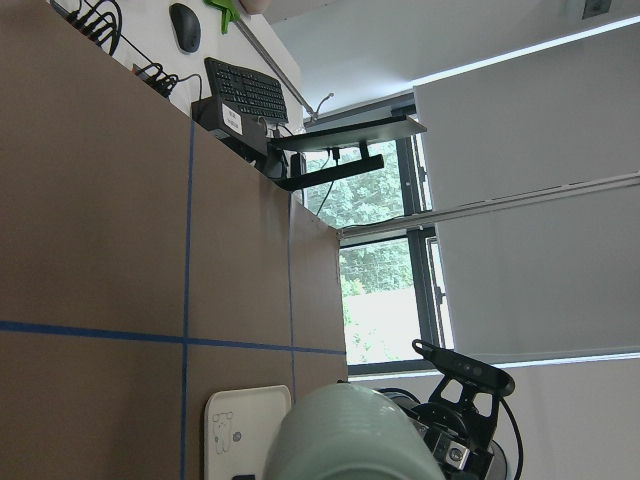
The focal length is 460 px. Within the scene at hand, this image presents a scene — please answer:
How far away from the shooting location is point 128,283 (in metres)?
0.634

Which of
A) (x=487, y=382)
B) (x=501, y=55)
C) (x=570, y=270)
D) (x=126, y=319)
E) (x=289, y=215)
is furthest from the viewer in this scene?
(x=501, y=55)

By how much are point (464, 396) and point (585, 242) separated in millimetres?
2142

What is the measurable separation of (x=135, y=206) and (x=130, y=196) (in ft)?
0.052

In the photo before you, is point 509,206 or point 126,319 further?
point 509,206

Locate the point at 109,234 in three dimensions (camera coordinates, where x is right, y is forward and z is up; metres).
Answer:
(-0.280, 0.618, 0.010)

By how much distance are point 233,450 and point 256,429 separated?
85 mm

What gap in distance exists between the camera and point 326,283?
1366 mm

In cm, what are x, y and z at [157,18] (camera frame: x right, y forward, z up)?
(-34.1, 97.4, 47.0)

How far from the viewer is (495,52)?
254.0cm

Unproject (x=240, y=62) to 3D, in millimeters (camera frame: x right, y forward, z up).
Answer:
(-226, 1320, 511)

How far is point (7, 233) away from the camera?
0.486m

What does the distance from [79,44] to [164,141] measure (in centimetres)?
18.4

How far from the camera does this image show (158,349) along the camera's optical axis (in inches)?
26.34

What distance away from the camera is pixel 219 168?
909 mm

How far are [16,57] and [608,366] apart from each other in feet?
7.861

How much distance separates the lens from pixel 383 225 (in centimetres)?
146.9

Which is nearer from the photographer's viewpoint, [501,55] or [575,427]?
[575,427]

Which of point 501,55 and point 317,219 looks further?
point 501,55

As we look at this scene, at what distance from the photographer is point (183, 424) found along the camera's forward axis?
690mm

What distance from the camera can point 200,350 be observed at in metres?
0.758

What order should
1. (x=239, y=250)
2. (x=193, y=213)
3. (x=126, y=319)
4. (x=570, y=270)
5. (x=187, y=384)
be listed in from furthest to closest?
(x=570, y=270) > (x=239, y=250) > (x=193, y=213) > (x=187, y=384) > (x=126, y=319)

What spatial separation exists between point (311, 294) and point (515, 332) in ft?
5.017
